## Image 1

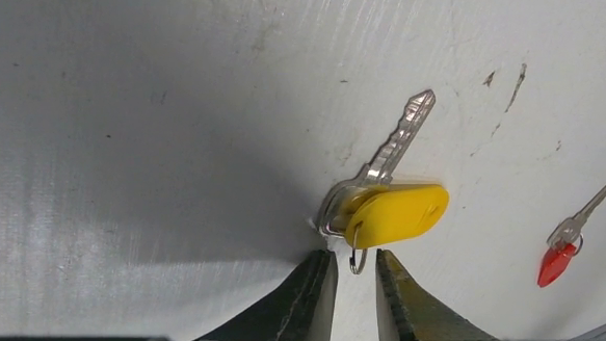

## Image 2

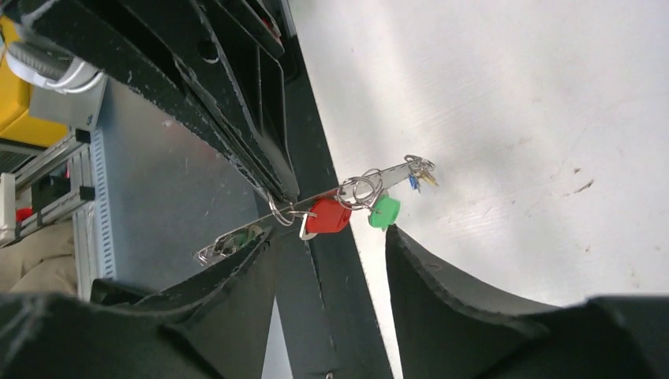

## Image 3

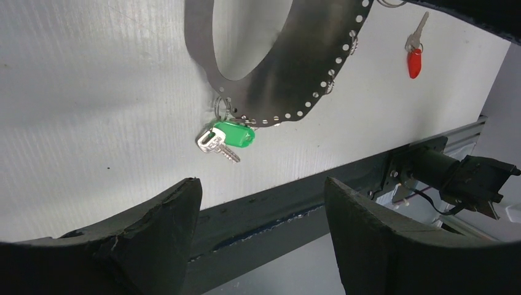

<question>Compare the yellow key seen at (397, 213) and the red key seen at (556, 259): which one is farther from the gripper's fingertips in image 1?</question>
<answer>the red key</answer>
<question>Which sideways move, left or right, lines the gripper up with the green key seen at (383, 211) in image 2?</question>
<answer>right</answer>
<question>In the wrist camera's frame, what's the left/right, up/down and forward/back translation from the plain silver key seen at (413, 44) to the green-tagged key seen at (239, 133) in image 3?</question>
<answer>left 219 millimeters, then down 124 millimeters, then back 101 millimeters</answer>
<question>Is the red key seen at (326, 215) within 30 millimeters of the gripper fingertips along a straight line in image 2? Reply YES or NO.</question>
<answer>NO</answer>
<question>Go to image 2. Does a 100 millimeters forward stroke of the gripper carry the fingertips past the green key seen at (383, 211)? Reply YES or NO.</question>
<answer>YES</answer>
